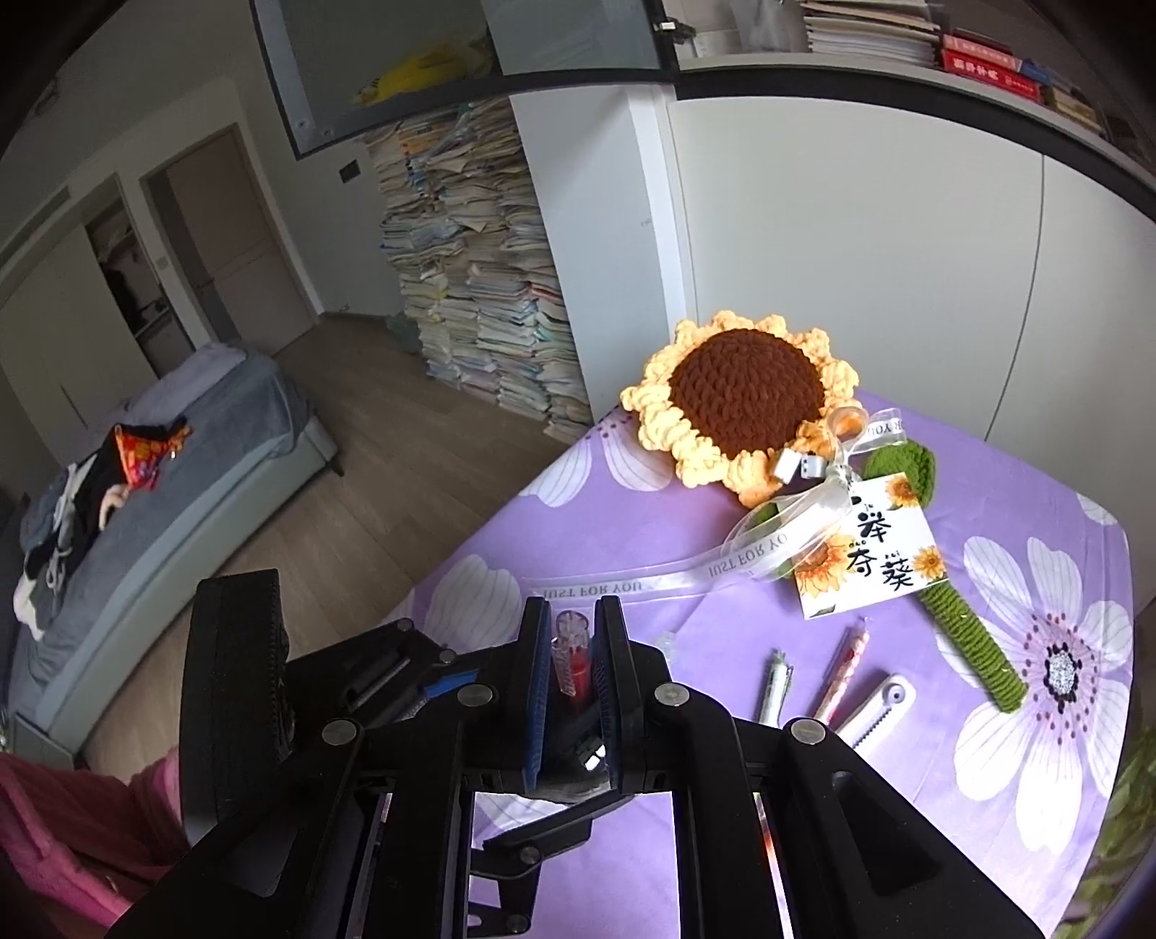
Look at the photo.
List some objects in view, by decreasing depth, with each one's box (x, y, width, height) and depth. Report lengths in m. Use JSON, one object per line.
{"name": "paper stack", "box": [366, 98, 226, 343], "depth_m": 1.009}
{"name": "crochet sunflower", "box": [621, 311, 237, 197], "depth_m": 0.321}
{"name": "white ribbon", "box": [529, 406, 378, 194], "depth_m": 0.257}
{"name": "sunflower greeting card", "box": [794, 473, 152, 146], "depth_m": 0.244}
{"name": "green white pen", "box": [759, 650, 34, 78], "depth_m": 0.229}
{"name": "pink pen", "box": [814, 625, 55, 99], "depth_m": 0.224}
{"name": "white utility knife", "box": [836, 674, 80, 84], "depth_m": 0.189}

